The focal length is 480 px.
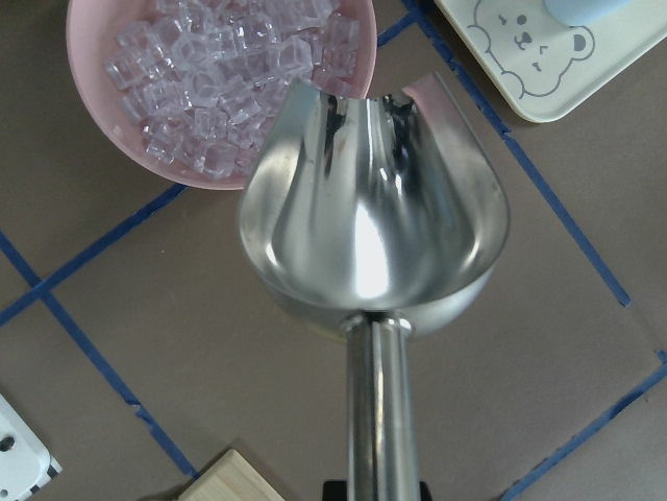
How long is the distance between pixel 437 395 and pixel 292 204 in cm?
29.5

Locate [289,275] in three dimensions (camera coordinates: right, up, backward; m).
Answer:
(-0.018, -0.010, -0.188)

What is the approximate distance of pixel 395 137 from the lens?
0.21 m

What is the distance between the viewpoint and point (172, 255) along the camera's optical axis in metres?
0.41

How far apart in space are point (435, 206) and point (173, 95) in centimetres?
23.3

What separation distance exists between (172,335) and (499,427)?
0.986 feet

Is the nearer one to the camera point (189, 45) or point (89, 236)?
point (189, 45)

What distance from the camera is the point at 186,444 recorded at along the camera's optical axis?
1.355 feet

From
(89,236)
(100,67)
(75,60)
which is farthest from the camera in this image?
(89,236)

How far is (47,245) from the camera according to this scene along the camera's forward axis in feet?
1.31

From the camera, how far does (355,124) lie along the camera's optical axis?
20.8 cm

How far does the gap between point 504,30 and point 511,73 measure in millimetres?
38

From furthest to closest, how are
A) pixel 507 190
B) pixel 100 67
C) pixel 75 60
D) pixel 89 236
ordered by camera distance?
pixel 507 190
pixel 89 236
pixel 100 67
pixel 75 60

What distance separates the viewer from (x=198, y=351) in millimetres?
412

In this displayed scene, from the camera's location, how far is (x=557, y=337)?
0.44 metres

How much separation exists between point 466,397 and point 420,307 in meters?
0.31

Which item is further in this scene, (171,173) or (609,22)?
(609,22)

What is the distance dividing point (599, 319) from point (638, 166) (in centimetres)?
14.4

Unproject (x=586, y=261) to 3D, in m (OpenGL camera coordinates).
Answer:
(0.227, -0.011, -0.436)

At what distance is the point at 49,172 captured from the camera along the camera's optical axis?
39.8 cm

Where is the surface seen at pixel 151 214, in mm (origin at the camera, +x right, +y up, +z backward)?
(-154, 29, -405)

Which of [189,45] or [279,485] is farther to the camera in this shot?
[279,485]

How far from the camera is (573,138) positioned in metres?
0.43
